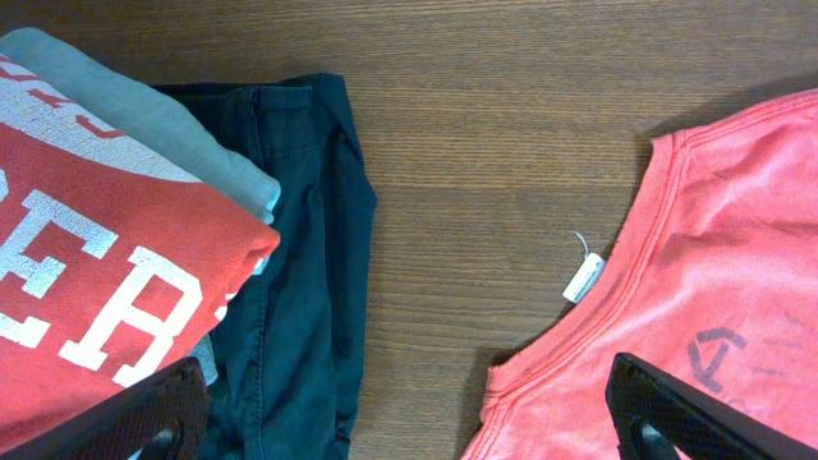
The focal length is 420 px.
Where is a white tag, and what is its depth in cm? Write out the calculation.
Pixel: (589, 272)
Edge pixels: (569, 301), (600, 256)
Apparent size = √((600 − 569)² + (301 − 256)²) = 55 px
True size ≈ 3.3 cm
Depth = focal length × true size / apparent size = 420 × 3.3 / 55 = 25.2 cm
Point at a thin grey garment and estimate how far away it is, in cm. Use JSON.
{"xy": [125, 102], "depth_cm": 20.1}
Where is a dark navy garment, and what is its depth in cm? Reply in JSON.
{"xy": [288, 336], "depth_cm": 22.4}
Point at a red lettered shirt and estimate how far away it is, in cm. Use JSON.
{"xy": [699, 302], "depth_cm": 24.3}
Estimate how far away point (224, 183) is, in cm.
20.6
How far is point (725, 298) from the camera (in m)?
0.242
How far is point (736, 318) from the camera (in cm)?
24.1
